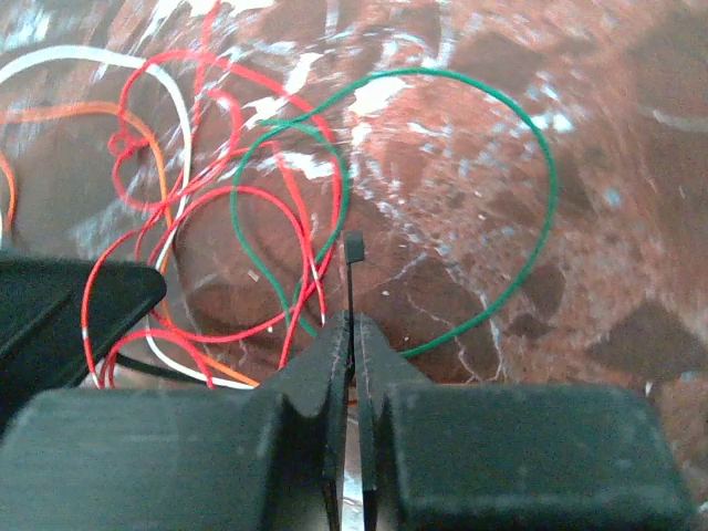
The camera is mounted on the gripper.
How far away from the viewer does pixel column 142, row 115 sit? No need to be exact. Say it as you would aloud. two hundred seventeen millimetres
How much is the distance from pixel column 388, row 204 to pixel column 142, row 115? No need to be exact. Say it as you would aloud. one hundred forty-three millimetres
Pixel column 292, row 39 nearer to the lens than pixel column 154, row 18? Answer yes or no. yes
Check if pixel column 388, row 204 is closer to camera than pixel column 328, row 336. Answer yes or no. no
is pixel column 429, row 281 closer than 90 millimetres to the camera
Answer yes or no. no
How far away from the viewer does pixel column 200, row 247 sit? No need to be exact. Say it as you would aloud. one hundred eighty-eight millimetres
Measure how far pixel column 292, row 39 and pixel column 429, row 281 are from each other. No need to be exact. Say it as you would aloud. one hundred twenty-six millimetres
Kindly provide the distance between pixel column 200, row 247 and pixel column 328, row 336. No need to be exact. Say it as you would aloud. ninety-eight millimetres
